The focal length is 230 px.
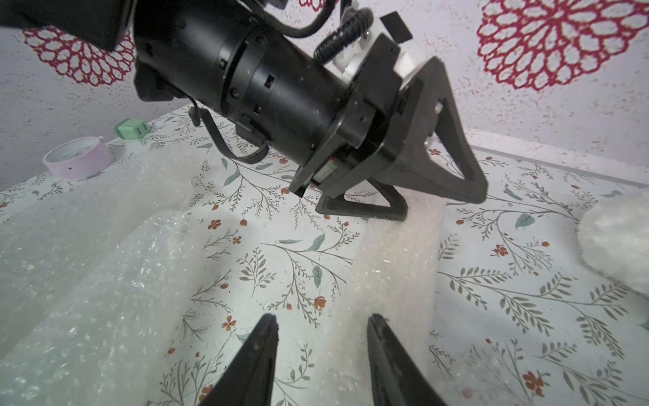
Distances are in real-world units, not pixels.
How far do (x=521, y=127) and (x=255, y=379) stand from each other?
493 mm

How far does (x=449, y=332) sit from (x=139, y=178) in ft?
1.183

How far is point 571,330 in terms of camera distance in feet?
0.634

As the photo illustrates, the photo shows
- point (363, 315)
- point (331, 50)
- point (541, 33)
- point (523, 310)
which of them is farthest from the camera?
point (541, 33)

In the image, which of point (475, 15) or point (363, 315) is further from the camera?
point (475, 15)

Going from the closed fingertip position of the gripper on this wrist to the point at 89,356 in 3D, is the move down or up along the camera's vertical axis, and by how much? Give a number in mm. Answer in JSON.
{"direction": "down", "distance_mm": 40}

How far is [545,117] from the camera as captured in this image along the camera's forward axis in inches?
13.84

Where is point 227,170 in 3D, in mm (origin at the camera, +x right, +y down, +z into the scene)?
(-159, -45, 386)

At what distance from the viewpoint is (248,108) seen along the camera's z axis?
0.421ft

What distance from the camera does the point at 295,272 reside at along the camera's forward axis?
0.248 metres

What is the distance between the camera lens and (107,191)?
247mm

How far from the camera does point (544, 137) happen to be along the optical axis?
14.41 inches

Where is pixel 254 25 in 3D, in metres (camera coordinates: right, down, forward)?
(-0.035, -0.084, 0.117)

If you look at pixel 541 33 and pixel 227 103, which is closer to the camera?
pixel 227 103

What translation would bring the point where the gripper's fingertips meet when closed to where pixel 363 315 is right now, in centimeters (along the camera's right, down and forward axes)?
(2.8, 2.3, 6.0)

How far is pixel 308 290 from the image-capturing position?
0.764 ft

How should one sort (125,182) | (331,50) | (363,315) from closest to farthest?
(331,50)
(363,315)
(125,182)

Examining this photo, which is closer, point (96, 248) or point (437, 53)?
point (96, 248)

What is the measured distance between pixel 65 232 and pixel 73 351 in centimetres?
12.7

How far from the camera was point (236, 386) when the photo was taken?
61mm

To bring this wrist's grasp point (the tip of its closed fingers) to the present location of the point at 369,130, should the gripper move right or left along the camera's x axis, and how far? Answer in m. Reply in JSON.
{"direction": "right", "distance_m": 0.025}

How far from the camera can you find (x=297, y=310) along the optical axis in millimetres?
220

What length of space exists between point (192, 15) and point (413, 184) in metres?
0.135

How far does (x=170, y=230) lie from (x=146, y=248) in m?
0.021

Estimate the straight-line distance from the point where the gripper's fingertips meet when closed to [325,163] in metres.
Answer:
0.081

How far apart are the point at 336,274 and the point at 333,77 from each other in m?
0.180

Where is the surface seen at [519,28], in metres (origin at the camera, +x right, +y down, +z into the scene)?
(0.275, -0.221, 0.314)
